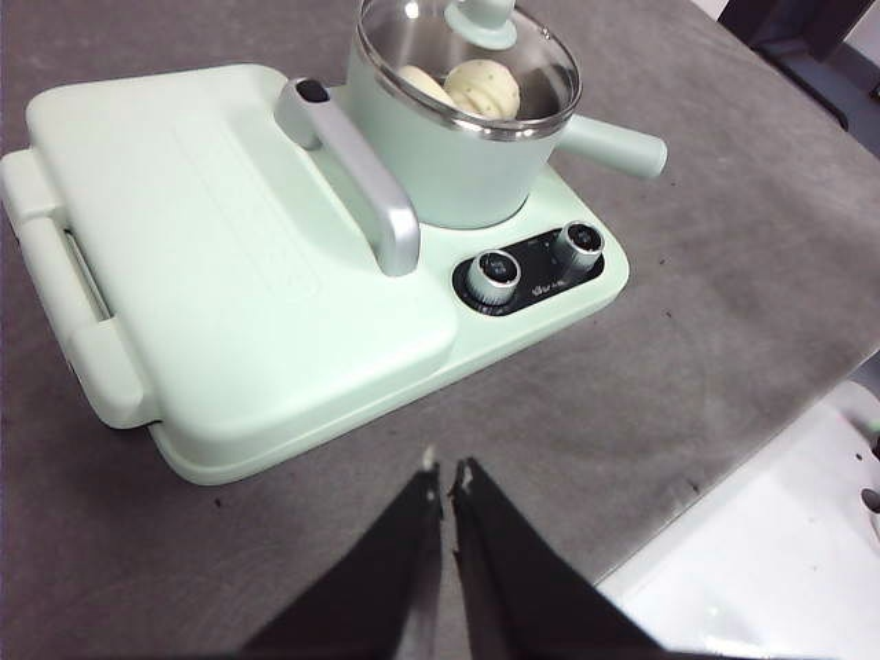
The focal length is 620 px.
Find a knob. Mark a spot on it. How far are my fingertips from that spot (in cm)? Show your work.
Where the fingertips would meet: pixel (455, 480), depth ≈ 12.3 cm
Knob: pixel (492, 274), depth ≈ 40.8 cm
Ahead = object depth − fingertip depth = 40.8 − 12.3 = 28.5 cm
Right of the fingertips ≈ 2.7 cm
Down from the fingertips ≈ -6.7 cm
Distance = √(ahead² + right² + down²) = √(28.5² + 2.7² + (-6.7)²) = 29.4 cm
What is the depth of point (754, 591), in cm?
40.9
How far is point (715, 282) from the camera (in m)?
0.588
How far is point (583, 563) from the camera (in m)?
0.389
